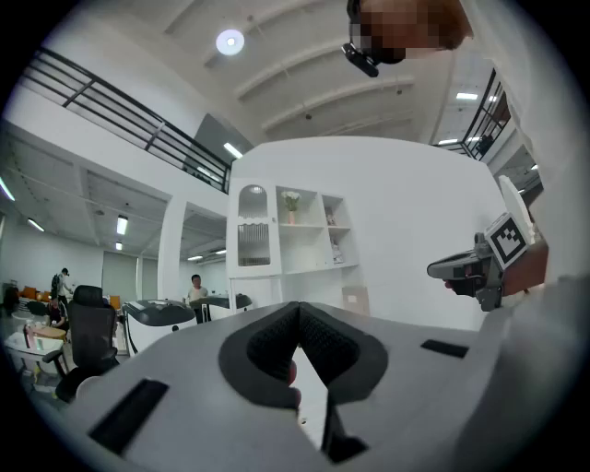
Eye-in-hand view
- Please compute the straight-line distance between the surface at (397, 296) and the surface at (241, 125). Reply in plain English.
- roughly 493 centimetres
- Please verify whether the lens is less than 200 centimetres from the surface at (211, 309). Write 1 for yes and 0 for no.
- 1
- How far away from the viewer does the surface at (240, 146) sit? Reply in plain English.
- The camera is 362 centimetres from the surface at (240, 146).
- What distance is the surface at (241, 125) from the camera at? Reply in plain English.
- Close to 323 centimetres.
- Could you estimate how far the surface at (324, 261) is from the camera? Reply in plain English.
- 105 centimetres from the camera.
